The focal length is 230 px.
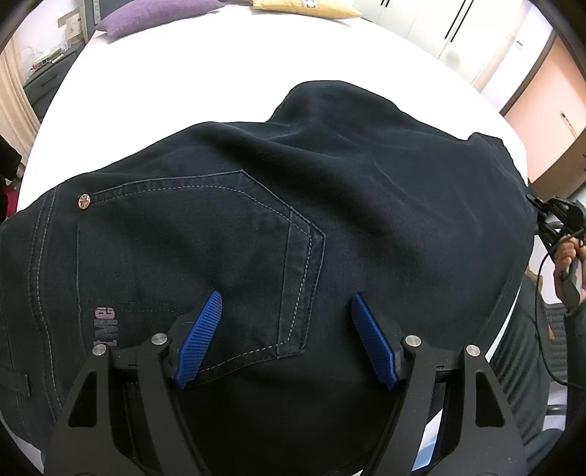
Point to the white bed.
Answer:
(175, 87)

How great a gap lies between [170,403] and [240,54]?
1.282ft

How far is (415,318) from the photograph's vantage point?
11.4 centimetres

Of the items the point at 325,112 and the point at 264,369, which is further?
the point at 325,112

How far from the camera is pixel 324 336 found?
0.350 feet

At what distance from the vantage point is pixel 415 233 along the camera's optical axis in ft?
0.413

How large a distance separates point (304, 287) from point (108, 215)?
12.8cm

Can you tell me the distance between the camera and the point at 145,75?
8.22 inches

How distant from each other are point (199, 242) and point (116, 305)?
6.4 cm

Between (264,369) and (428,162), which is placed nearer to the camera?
(264,369)

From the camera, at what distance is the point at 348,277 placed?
4.65 inches

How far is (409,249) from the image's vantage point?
12.2cm

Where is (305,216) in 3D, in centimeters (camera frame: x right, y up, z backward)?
(0.9, 1.1, -12.7)

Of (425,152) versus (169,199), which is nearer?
(169,199)

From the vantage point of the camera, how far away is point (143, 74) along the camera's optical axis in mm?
210

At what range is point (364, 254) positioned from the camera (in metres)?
0.123

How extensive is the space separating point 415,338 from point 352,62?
0.433 meters

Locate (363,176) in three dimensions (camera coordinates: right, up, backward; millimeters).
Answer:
(47, 38, -134)
